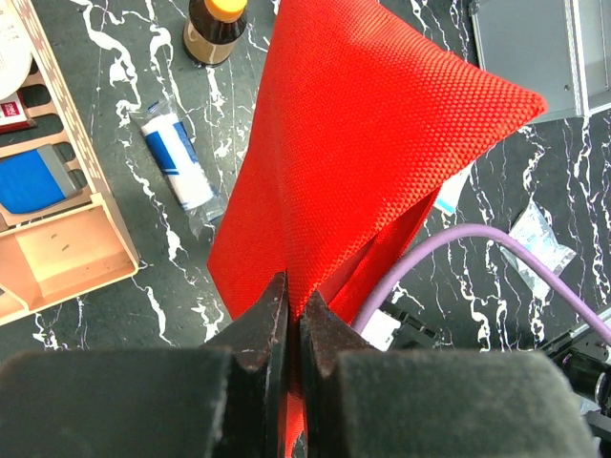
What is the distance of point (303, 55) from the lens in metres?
0.138

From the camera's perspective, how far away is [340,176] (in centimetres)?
11.7

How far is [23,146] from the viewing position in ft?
0.977

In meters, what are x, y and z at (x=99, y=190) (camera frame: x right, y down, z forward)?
(-0.139, -0.029, 0.261)

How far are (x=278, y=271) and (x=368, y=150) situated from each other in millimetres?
65

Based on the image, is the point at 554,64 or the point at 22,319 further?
the point at 554,64

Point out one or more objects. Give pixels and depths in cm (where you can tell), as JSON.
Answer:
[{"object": "wrapped bandage roll", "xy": [177, 162], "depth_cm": 31.9}, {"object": "red fabric pouch", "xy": [364, 143], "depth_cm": 11.4}, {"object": "clear packet", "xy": [539, 239]}, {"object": "brown bottle", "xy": [215, 28], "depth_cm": 27.9}]

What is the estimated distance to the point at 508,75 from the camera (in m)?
0.434

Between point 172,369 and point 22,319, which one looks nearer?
point 172,369

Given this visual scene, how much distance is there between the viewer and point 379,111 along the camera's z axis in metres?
0.114

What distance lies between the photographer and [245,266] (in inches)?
7.03

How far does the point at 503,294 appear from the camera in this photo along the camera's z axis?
1.727 ft

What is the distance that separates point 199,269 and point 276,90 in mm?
254

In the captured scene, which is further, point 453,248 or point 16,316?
point 453,248

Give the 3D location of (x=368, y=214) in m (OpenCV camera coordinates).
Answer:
(0.020, -0.005, 0.107)

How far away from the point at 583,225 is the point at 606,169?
0.099 metres

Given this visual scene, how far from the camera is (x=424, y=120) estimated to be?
105mm

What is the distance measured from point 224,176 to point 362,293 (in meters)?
0.227
